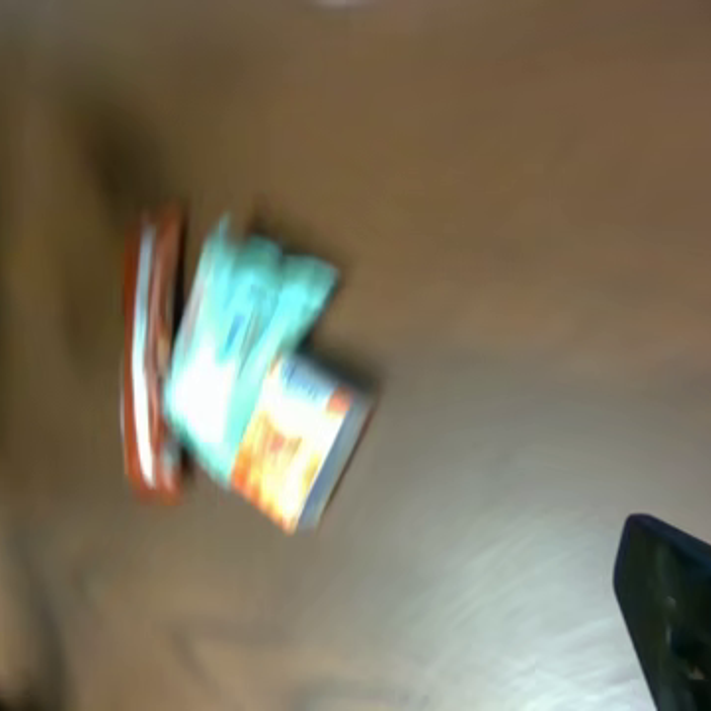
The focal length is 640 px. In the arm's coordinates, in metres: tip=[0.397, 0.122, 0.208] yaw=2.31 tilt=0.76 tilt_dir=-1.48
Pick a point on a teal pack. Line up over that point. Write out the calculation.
Teal pack: at (263, 289)
Going straight down, the gripper lands at: (591, 438)
Error right in the image ≈ -0.148 m
Error up in the image ≈ 0.068 m
Image right, in the arm's axes = (cos(yaw), sin(yaw)) = (cos(2.31), sin(2.31)) = (-0.674, 0.739)
Image up, in the arm's axes = (-sin(yaw), cos(yaw)) = (-0.739, -0.674)
Move = error right × image right + error up × image up = -0.148 × (-0.674, 0.739) + 0.068 × (-0.739, -0.674) = (0.050, -0.155) m
Target = tip + move = (0.397, 0.122) + (0.050, -0.155) = (0.447, -0.033) m
Distance to move = √(0.050² + (-0.155)²) = 0.163 m
Already lined up (within 0.02 m)? 0.163 ≥ 0.02, so no
